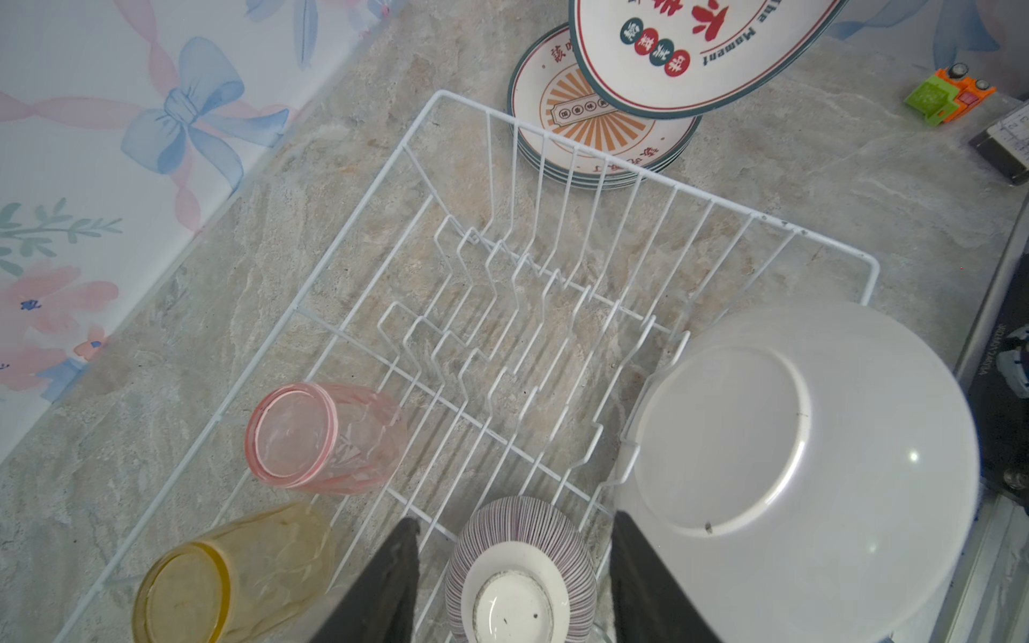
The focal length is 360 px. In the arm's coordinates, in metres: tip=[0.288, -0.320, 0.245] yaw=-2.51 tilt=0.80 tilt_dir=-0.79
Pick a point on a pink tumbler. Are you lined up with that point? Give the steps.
Pink tumbler: at (322, 440)
Going straight down, the gripper lands at: (543, 481)
Offset right in the picture ~ -0.134 m
Offset up in the picture ~ 0.030 m
Picture right, in the arm's axes = (cos(yaw), sin(yaw)) = (cos(-2.51), sin(-2.51)) = (-0.807, -0.590)
Picture up, in the arm's axes = (-sin(yaw), cos(yaw)) = (0.590, -0.807)
Move = offset right * picture right + offset up * picture up = -0.134 * (-0.807, -0.590) + 0.030 * (0.590, -0.807) = (0.126, 0.055) m
Goal = tip + move = (0.288, -0.320) + (0.126, 0.055) = (0.414, -0.265) m
Length of the move = sqrt(0.126**2 + 0.055**2) = 0.137 m
Lined up (within 0.02 m)? 0.137 >= 0.02, so no
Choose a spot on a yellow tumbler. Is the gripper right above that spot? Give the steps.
Yellow tumbler: at (222, 580)
Going straight down, the gripper lands at: (543, 481)
Offset right in the picture ~ -0.190 m
Offset up in the picture ~ -0.044 m
Picture right, in the arm's axes = (cos(yaw), sin(yaw)) = (cos(-2.51), sin(-2.51)) = (-0.807, -0.590)
Picture up, in the arm's axes = (-sin(yaw), cos(yaw)) = (0.590, -0.807)
Move = offset right * picture right + offset up * picture up = -0.190 * (-0.807, -0.590) + (-0.044) * (0.590, -0.807) = (0.127, 0.148) m
Goal = tip + move = (0.288, -0.320) + (0.127, 0.148) = (0.415, -0.172) m
Length of the move = sqrt(0.127**2 + 0.148**2) = 0.195 m
Lined up (within 0.02 m)? 0.195 >= 0.02, so no
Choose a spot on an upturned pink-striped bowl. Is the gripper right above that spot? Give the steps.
Upturned pink-striped bowl: at (521, 568)
Going straight down, the gripper lands at: (543, 481)
Offset right in the picture ~ -0.012 m
Offset up in the picture ~ -0.044 m
Picture right, in the arm's axes = (cos(yaw), sin(yaw)) = (cos(-2.51), sin(-2.51)) = (-0.807, -0.590)
Picture up, in the arm's axes = (-sin(yaw), cos(yaw)) = (0.590, -0.807)
Move = offset right * picture right + offset up * picture up = -0.012 * (-0.807, -0.590) + (-0.044) * (0.590, -0.807) = (-0.016, 0.043) m
Goal = tip + move = (0.288, -0.320) + (-0.016, 0.043) = (0.272, -0.277) m
Length of the move = sqrt((-0.016)**2 + 0.043**2) = 0.046 m
Lined up (within 0.02 m)? 0.046 >= 0.02, so no
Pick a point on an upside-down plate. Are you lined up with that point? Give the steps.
Upside-down plate: at (802, 445)
Going straight down, the gripper lands at: (543, 481)
Offset right in the picture ~ 0.125 m
Offset up in the picture ~ 0.022 m
Picture right, in the arm's axes = (cos(yaw), sin(yaw)) = (cos(-2.51), sin(-2.51)) = (-0.807, -0.590)
Picture up, in the arm's axes = (-sin(yaw), cos(yaw)) = (0.590, -0.807)
Move = offset right * picture right + offset up * picture up = 0.125 * (-0.807, -0.590) + 0.022 * (0.590, -0.807) = (-0.088, -0.092) m
Goal = tip + move = (0.288, -0.320) + (-0.088, -0.092) = (0.200, -0.412) m
Length of the move = sqrt((-0.088)**2 + (-0.092)**2) = 0.127 m
Lined up (within 0.02 m)? 0.127 >= 0.02, so no
